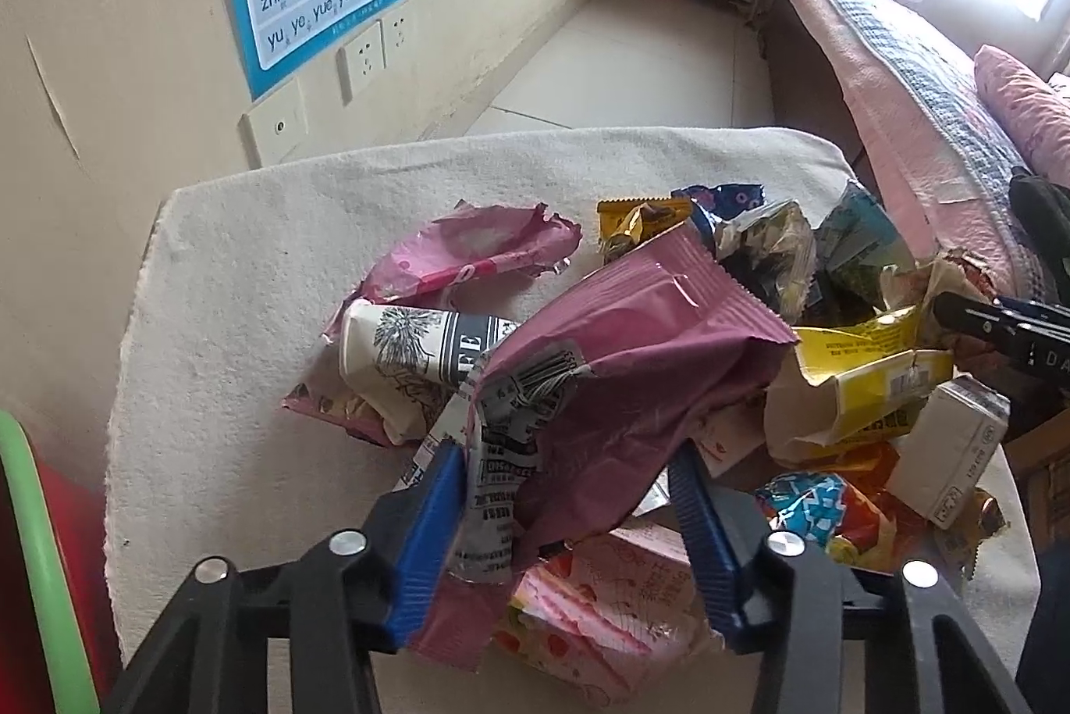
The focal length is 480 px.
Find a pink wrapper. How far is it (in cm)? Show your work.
Location: (655, 341)
Edges: (487, 367), (627, 514)
Span in pixels = sqrt((627 - 487)**2 + (514 - 367)**2) = 203 px
Physical span ~ 5.0 cm
Distance = focal length * physical span / span in pixels = 480 * 5.0 / 203 = 11.8 cm
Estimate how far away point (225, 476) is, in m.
0.164
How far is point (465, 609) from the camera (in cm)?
11.1
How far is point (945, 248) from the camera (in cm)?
36.9
